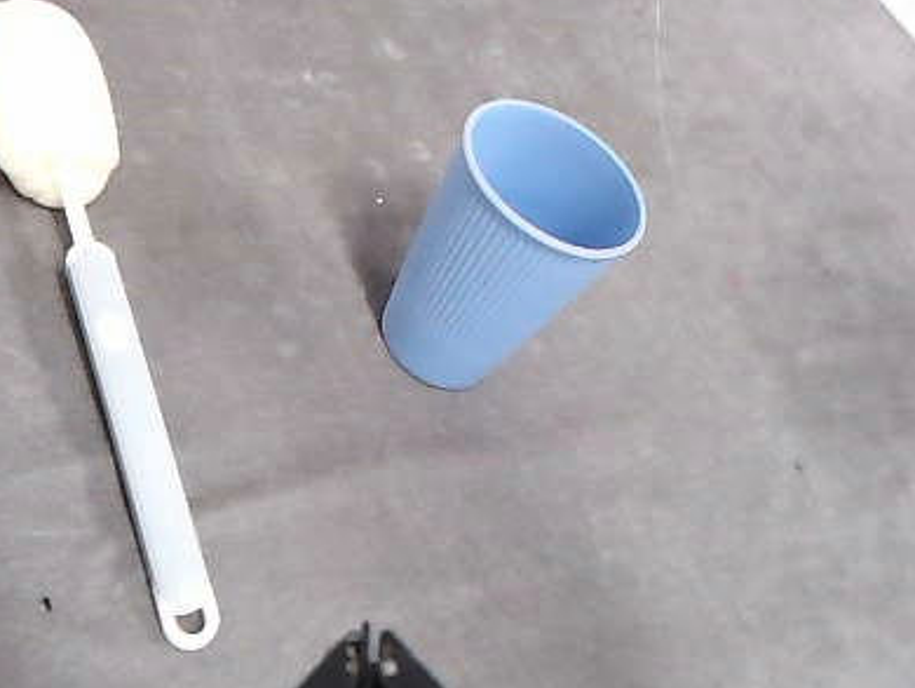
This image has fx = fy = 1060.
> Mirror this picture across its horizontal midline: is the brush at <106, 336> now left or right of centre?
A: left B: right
A
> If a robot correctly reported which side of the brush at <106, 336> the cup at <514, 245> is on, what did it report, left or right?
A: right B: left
A
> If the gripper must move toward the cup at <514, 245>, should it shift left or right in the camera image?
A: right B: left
A
